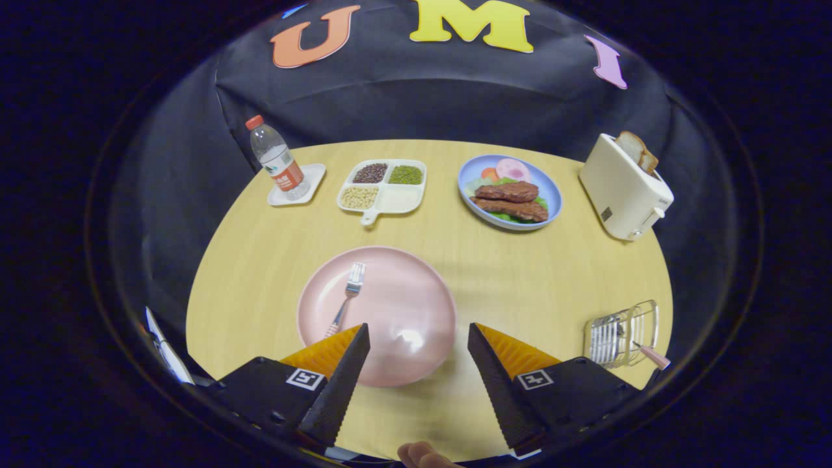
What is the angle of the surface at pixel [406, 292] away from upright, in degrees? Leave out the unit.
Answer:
87
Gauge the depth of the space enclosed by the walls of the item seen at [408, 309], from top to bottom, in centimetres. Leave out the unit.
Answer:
1.9
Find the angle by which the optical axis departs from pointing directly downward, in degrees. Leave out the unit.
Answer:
33
